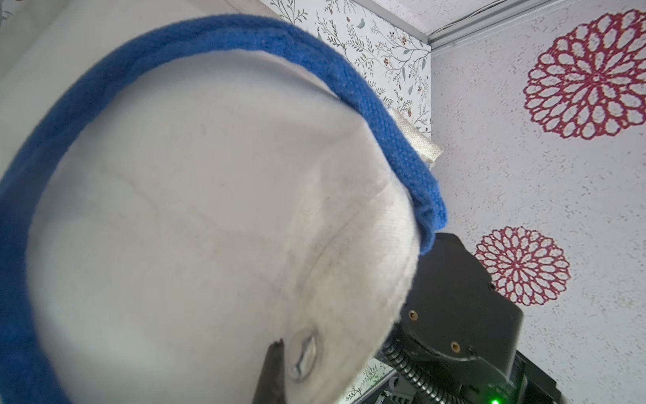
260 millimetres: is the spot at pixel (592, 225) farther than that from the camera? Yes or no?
yes
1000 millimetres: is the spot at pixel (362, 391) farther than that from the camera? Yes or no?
no
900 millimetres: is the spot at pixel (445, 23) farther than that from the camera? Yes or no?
no
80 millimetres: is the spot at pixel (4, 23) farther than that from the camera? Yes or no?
yes
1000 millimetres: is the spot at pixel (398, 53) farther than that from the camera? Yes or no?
no
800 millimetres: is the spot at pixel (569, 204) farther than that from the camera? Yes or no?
no
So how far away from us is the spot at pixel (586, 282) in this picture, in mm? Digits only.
585
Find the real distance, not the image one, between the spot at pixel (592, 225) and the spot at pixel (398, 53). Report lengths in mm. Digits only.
492
